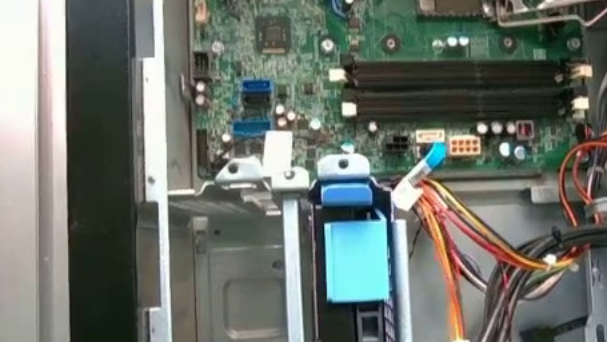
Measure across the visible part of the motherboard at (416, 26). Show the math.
Actual size ≈ 24.4 cm
Endpoints: (192, 26), (579, 26)
Size in pixels = 579 − 192 = 387 px
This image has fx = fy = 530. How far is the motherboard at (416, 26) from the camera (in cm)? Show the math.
Depth = focal length × actual size / size in pixels = 530 × 24.4 / 387 = 33.4 cm
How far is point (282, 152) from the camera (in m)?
0.26
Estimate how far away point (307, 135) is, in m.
0.32
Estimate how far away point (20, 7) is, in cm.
32.5
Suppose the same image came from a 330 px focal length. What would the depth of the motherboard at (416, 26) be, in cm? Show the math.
Depth = focal length × actual size / size in pixels = 330 × 24.4 / 387 = 20.8 cm
